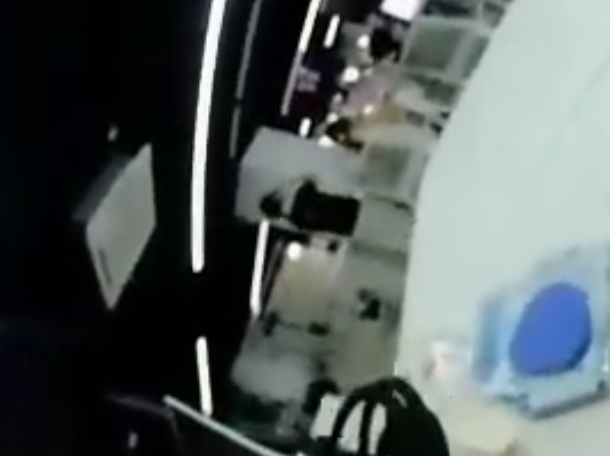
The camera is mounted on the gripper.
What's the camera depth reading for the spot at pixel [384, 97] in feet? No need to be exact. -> 11
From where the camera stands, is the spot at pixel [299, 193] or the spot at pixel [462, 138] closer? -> spot at pixel [462, 138]
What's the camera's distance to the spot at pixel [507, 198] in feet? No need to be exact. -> 2
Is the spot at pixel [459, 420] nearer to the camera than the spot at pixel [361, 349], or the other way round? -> spot at pixel [459, 420]
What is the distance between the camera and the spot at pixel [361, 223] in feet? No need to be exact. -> 12
